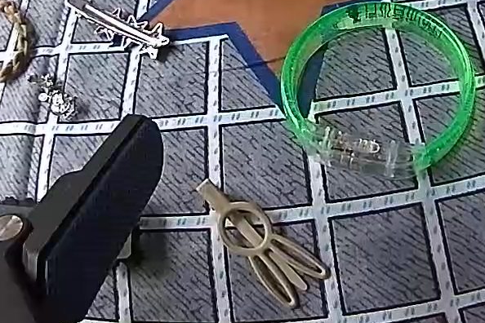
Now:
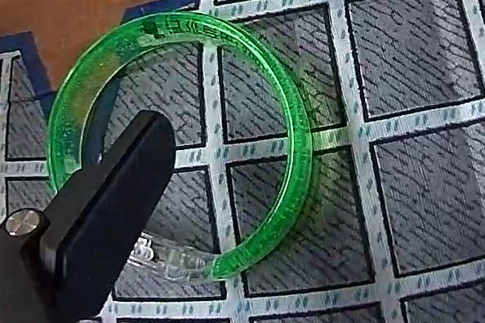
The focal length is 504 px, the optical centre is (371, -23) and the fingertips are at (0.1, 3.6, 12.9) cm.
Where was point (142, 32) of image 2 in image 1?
[345, 18]
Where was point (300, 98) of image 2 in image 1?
[466, 56]
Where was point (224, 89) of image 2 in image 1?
[405, 54]
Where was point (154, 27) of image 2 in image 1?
[356, 15]
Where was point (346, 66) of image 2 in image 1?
[483, 39]
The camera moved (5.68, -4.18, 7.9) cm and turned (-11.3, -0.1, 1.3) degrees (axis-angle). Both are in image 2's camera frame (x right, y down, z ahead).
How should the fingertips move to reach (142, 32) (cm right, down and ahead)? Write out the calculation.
Same point in image 1: (345, 18)
Lens distortion: too large to triangulate
Depth: about 13.6 cm
Right of the camera: about -6.7 cm
Down from the camera: about 1.6 cm
Offset = (right, down, depth) - fingertips = (-6.7, 1.6, 13.6) - (0.1, 3.6, 12.9) = (-6.8, -2.0, 0.7) cm
Between the fingers? no
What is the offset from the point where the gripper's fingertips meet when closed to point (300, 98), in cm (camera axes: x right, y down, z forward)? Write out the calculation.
Same point in image 1: (466, 56)
Lens distortion: small
Without the rotation = (466, 56) rotated by (11.3, 0.1, -1.3) degrees = (467, -46)
Shift in x = 467 - 300 = 167 px
Pixels from centre = 467 - 371 = 96 px
Depth = (focal length * move right - pixels from centre * move ahead) / shift = (504 * 5.68 - 96 * 7.9) / 167 = (2862.72 - 758.4) / 167 = 2104.32 / 167 = 12.6 cm
Right of the camera = (x - centre x) * depth / focal length = (300 - 371) * 12.6 / 504 = -1.8 cm
Down from the camera = (y - centre y) * depth / focal length = (98 - (-23)) * 12.6 / 504 = 3.0 cm
Offset = (right, down, depth) - fingertips = (-1.8, 3.0, 12.6) - (0.1, 3.6, 12.9) = (-1.9, -0.6, -0.3) cm
Between the fingers? yes
